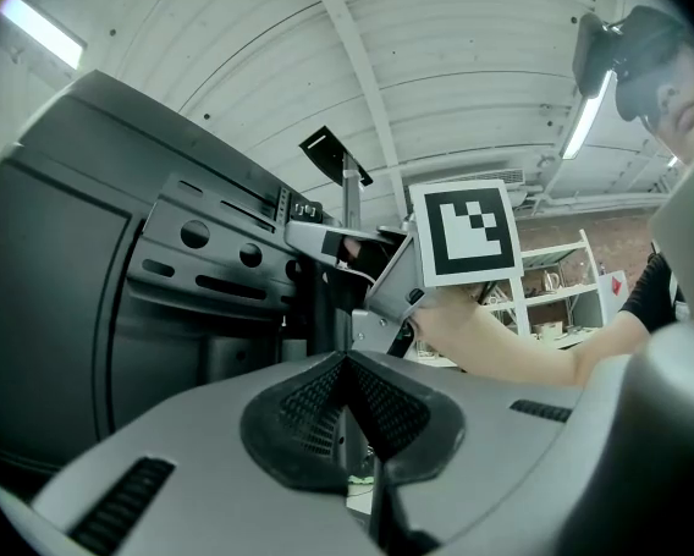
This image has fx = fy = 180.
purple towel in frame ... no
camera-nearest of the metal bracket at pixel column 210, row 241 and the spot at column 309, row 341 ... metal bracket at pixel column 210, row 241
